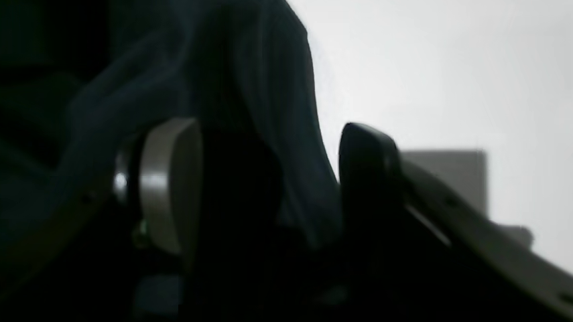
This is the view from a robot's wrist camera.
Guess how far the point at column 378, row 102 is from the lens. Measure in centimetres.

Around 15.8cm

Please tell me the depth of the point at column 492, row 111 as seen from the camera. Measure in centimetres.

Around 15.2cm

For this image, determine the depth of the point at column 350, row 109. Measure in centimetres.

Around 15.8cm

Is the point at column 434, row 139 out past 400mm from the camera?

No

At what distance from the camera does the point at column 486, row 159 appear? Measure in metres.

Around 0.152m

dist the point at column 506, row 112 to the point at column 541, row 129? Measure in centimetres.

Around 1.4cm

